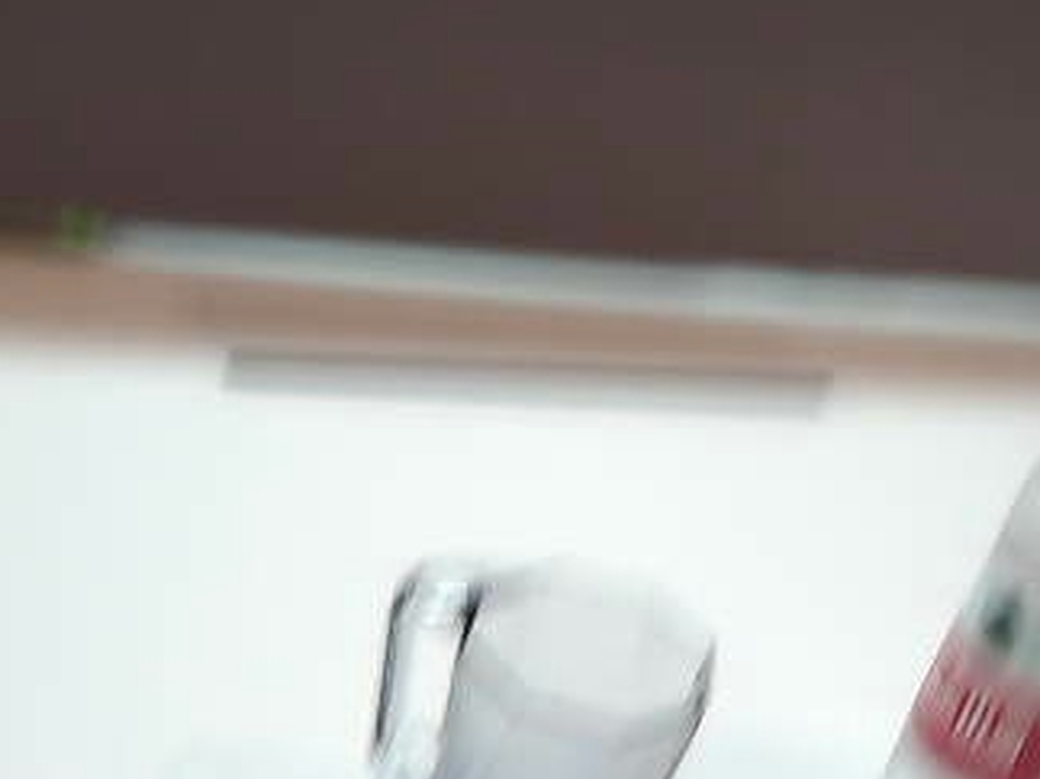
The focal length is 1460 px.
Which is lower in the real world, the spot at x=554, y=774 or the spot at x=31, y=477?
The spot at x=31, y=477
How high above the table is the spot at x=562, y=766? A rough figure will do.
Approx. 79 mm
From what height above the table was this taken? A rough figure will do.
Approx. 360 mm
